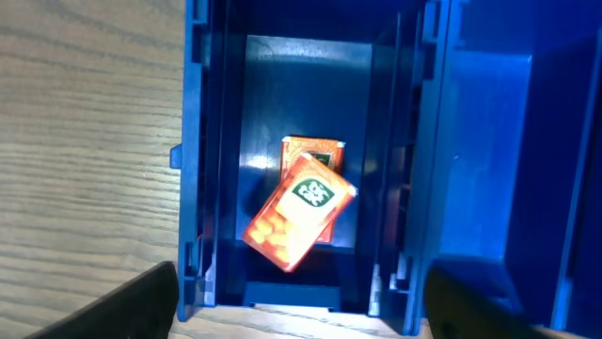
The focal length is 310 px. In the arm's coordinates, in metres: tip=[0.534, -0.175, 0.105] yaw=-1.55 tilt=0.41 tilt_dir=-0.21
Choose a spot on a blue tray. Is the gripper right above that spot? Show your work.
Blue tray: at (197, 141)
Spot straight below the gripper: (290, 233)
Error right in the image ~ -0.035 m
Error up in the image ~ 0.044 m
Image right, in the arm's axes = (cos(yaw), sin(yaw)) = (cos(-1.55), sin(-1.55)) = (0.021, -1.000)
Image up, in the arm's axes = (-sin(yaw), cos(yaw)) = (1.000, 0.021)
Move = error right * image right + error up * image up = -0.035 * (0.021, -1.000) + 0.044 * (1.000, 0.021) = (0.043, 0.036) m
New position = tip + move = (0.534, -0.175) + (0.043, 0.036) = (0.577, -0.139) m
Distance to move = sqrt(0.043**2 + 0.036**2) = 0.056 m
Lined up (within 0.02 m)? 0.056 >= 0.02, so no
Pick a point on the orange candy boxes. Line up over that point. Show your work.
Orange candy boxes: at (300, 216)
Spot straight below the gripper: (290, 233)
Error right in the image ~ 0.004 m
Error up in the image ~ 0.009 m
Image right, in the arm's axes = (cos(yaw), sin(yaw)) = (cos(-1.55), sin(-1.55)) = (0.021, -1.000)
Image up, in the arm's axes = (-sin(yaw), cos(yaw)) = (1.000, 0.021)
Move = error right * image right + error up * image up = 0.004 * (0.021, -1.000) + 0.009 * (1.000, 0.021) = (0.009, -0.004) m
New position = tip + move = (0.534, -0.175) + (0.009, -0.004) = (0.543, -0.179) m
Distance to move = sqrt(0.009**2 + (-0.004)**2) = 0.010 m
Lined up already (within 0.02 m)? 0.010 < 0.02, so yes
